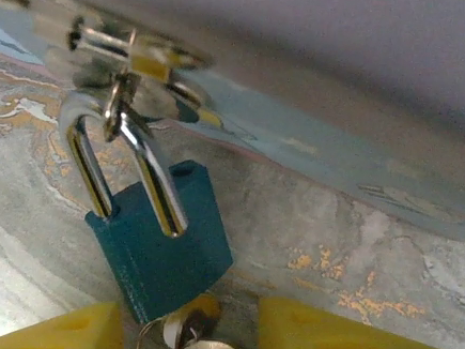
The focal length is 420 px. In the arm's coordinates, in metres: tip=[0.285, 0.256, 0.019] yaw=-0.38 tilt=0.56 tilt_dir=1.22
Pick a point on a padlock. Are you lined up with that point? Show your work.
Padlock: at (166, 262)
Spot straight below the gripper: (190, 320)
Gap right in the picture ≈ -0.004 m
Gap up in the picture ≈ 0.015 m
Picture right, in the arm's axes = (cos(yaw), sin(yaw)) = (cos(-0.38), sin(-0.38)) = (0.929, -0.371)
Picture up, in the arm's axes = (-sin(yaw), cos(yaw)) = (0.371, 0.929)
Move = gap right * picture right + gap up * picture up = -0.004 * (0.929, -0.371) + 0.015 * (0.371, 0.929) = (0.002, 0.015) m
New position = tip + move = (0.285, 0.256) + (0.002, 0.015) = (0.287, 0.271) m
Distance to move = sqrt(0.002^2 + 0.015^2) = 0.015 m
Lined up (within 0.02 m)? 0.015 < 0.02, so yes
